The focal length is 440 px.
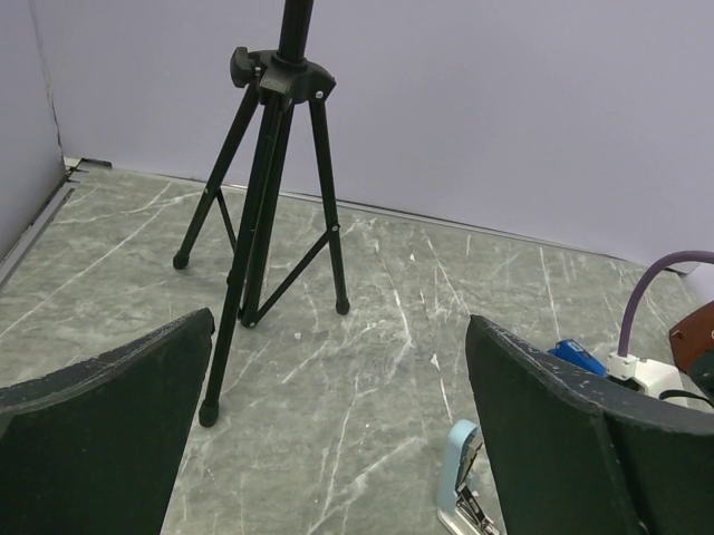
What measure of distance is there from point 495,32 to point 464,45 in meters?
0.044

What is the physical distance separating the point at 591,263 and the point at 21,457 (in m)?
0.915

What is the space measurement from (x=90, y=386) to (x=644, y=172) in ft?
2.916

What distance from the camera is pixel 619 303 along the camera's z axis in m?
0.755

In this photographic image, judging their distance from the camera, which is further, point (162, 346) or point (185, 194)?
point (185, 194)

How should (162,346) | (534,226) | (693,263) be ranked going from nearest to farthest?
(162,346) < (534,226) < (693,263)

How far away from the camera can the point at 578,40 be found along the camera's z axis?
60.6 centimetres

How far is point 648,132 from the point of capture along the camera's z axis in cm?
70.0

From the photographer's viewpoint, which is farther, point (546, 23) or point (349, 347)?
point (546, 23)

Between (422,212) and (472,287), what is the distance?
0.616ft

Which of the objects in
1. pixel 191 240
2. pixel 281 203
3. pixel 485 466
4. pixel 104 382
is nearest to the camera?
pixel 104 382

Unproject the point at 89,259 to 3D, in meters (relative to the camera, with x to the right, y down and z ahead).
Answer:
(-0.325, -0.014, 0.529)

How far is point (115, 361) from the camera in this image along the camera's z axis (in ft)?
0.318

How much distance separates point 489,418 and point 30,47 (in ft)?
2.308

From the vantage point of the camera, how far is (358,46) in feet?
1.991

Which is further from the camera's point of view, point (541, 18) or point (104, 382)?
point (541, 18)

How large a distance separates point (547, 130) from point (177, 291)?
604 millimetres

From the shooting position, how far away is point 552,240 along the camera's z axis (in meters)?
0.852

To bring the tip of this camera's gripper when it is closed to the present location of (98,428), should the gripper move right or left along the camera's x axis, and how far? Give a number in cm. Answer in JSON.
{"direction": "left", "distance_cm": 4.4}

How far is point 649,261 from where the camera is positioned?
0.896m

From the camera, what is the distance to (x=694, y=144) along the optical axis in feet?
2.351

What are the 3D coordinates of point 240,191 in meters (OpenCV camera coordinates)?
(-0.188, -0.129, 0.713)

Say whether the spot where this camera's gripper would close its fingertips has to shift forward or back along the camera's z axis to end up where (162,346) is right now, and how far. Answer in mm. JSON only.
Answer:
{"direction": "back", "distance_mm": 37}

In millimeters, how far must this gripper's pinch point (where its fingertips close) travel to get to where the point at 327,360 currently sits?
376

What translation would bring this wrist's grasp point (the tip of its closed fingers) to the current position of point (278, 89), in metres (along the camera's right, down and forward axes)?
(-0.047, -0.141, 0.147)

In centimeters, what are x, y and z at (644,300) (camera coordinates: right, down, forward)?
(52.4, 5.5, 78.5)

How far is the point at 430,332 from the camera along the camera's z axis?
58.8 centimetres
